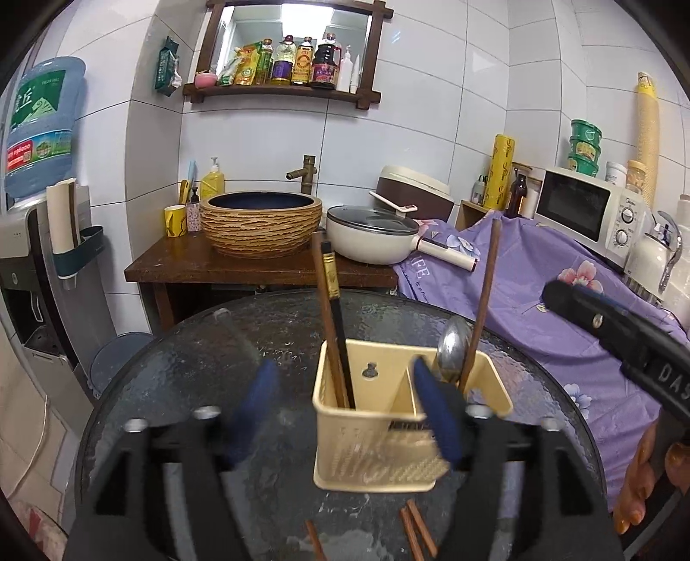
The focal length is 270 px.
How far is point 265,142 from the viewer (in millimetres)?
885

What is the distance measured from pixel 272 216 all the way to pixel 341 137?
1.825 ft

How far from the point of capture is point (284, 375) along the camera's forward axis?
0.366 metres

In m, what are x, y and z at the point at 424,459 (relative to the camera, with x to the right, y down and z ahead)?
(0.066, 0.137, 0.177)

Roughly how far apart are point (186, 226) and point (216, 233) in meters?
0.325

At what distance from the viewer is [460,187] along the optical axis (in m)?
1.124

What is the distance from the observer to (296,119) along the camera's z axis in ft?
2.833

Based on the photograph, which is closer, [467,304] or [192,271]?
[192,271]

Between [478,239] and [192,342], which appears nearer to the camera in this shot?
[192,342]

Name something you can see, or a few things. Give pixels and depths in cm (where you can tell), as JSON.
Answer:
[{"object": "glass table", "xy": [172, 367]}, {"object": "cream caddy", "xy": [379, 449], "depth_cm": 16.7}, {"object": "spoon", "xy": [453, 350], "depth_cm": 20.1}]

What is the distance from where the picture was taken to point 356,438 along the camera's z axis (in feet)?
0.523

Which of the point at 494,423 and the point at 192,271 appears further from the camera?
the point at 192,271

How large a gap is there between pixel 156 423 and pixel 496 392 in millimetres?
375

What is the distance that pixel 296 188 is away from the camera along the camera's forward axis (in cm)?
100.4

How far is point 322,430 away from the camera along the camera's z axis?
0.158m

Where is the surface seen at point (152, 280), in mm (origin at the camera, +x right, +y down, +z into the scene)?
(-529, -30, 589)

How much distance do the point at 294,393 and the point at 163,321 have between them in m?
0.598

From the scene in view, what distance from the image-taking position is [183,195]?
2.763 ft
